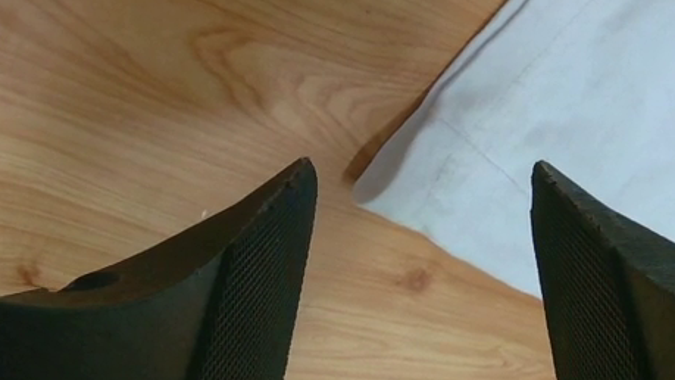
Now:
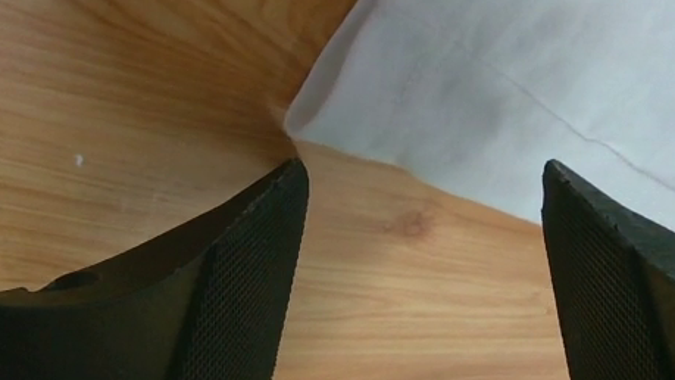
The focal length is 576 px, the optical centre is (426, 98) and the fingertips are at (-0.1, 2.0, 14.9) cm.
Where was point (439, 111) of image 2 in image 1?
[456, 194]
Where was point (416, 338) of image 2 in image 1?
out of view
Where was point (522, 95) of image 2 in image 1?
[512, 185]
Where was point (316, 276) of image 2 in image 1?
[337, 318]
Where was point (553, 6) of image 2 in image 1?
[539, 123]
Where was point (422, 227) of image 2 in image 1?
[423, 282]
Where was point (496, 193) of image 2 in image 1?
[485, 258]
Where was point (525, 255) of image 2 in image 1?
[493, 311]
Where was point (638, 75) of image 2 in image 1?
[592, 173]
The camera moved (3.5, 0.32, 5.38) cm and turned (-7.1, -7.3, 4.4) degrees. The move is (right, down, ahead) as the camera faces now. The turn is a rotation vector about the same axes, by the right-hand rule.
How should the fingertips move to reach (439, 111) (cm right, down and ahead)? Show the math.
Same point in image 1: (456, 194)
Lens distortion: small
With the camera's turn undone = (456, 194) rotated by (7.1, 7.3, -4.4) degrees = (534, 117)
Parallax in x = 534 − 439 = 95 px
Pixels from centre = 534 − 426 = 108 px
Depth = (focal length × move right − pixels from centre × move ahead) ÷ parallax = (576 × 3.5 − 108 × 5.38) ÷ 95 = (2016 − 581.04) ÷ 95 = 1434.96 ÷ 95 = 15.1 cm
Right of the camera = (x − centre x) × depth ÷ focal length = (439 − 426) × 15.1 ÷ 576 = 0.3 cm
Down from the camera = (y − centre y) × depth ÷ focal length = (111 − 98) × 15.1 ÷ 576 = 0.3 cm
From the fingertips = (right, down, depth) − fingertips = (0.3, 0.3, 15.1) − (-0.1, 2.0, 14.9) = (0.4, -1.7, 0.2) cm
Between the fingers? maybe
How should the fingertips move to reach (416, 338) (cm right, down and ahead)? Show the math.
Same point in image 1: out of view, so can't triangulate
Estimated depth ≈ 21.6 cm
Right of the camera = (x − centre x) × depth ÷ focal length = (416 − 426) × 21.6 ÷ 576 = -0.4 cm
Down from the camera = (y − centre y) × depth ÷ focal length = (338 − 98) × 21.6 ÷ 576 = 9.0 cm
From the fingertips = (right, down, depth) − fingertips = (-0.4, 9.0, 21.6) − (-0.1, 2.0, 14.9) = (-0.3, 7.0, 6.7) cm
Between the fingers? no
